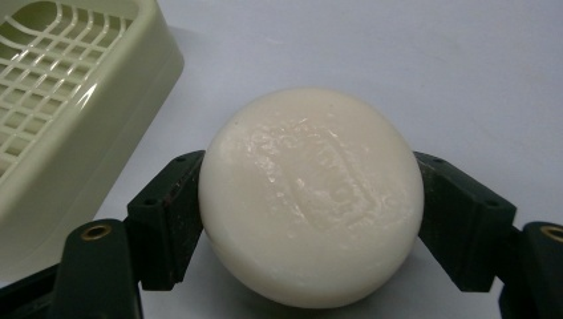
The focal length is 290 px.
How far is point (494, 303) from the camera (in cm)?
8.9
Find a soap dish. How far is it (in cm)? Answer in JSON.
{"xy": [106, 69], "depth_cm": 10.4}
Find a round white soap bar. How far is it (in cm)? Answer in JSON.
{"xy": [311, 200], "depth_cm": 7.3}
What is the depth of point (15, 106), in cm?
11.5
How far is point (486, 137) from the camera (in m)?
0.130
